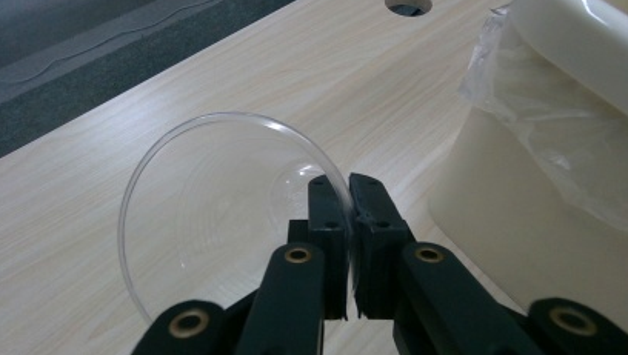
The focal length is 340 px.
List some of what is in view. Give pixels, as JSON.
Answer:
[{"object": "clear plastic lid", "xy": [220, 203]}]

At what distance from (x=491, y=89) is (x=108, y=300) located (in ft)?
0.760

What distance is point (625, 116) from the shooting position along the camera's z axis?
0.092 meters

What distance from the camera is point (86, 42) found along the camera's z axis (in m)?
1.337

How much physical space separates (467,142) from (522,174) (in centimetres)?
3.3

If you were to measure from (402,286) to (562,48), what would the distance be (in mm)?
83

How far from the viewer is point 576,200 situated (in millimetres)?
110

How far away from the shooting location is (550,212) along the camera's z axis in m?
0.136

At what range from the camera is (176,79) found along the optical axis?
296 millimetres

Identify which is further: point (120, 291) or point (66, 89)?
point (66, 89)

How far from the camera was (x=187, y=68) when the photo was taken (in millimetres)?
304

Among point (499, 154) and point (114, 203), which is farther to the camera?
point (114, 203)

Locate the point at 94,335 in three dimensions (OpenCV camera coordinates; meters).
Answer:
(-0.125, 0.090, 0.189)

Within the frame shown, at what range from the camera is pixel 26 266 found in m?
0.211

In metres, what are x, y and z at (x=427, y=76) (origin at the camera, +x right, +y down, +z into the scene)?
(0.100, -0.090, 0.294)

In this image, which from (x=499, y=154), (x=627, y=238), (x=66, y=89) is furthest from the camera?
(x=66, y=89)

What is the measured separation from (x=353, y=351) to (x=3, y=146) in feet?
4.493

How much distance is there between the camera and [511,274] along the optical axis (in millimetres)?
183
